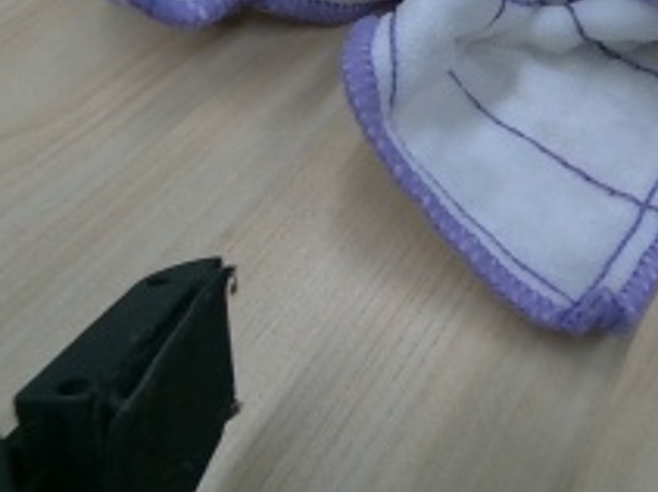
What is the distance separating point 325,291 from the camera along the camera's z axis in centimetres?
13.8

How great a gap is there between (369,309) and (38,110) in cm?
8.9

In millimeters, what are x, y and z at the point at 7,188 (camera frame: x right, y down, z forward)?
(-66, -12, 151)

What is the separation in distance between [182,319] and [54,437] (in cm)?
2.2

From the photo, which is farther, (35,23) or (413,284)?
(35,23)

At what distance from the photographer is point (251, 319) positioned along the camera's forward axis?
0.442 feet

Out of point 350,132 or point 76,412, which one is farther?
point 350,132

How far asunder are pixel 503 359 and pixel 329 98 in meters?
0.077

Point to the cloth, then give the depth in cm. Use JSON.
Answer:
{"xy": [575, 166], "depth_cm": 15.2}

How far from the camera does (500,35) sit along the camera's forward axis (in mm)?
161

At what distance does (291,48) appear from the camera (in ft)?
0.577

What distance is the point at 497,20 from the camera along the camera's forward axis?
0.152 metres

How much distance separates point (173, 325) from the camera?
8.1cm

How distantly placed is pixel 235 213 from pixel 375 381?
4.8 cm

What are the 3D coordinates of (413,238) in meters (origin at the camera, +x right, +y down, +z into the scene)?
(0.018, -0.002, 0.145)

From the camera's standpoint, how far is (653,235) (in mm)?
143

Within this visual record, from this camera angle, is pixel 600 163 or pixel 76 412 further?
pixel 600 163

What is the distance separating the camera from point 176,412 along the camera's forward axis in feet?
0.261
